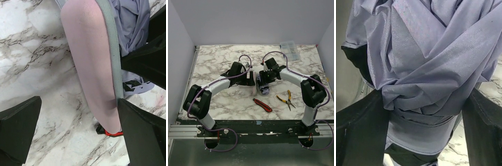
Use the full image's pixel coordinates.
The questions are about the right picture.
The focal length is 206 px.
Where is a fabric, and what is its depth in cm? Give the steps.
Position in the image: (439, 32)
Endpoints: (354, 1), (478, 82)
Size in the image = sqrt((478 - 354)**2 + (82 - 1)**2) = 148 px
Actual size ~ 7.6 cm
Depth = focal length * actual size / size in the image = 206 * 7.6 / 148 = 10.6 cm
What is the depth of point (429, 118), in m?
0.119
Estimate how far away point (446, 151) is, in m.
0.214
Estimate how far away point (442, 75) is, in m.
0.101
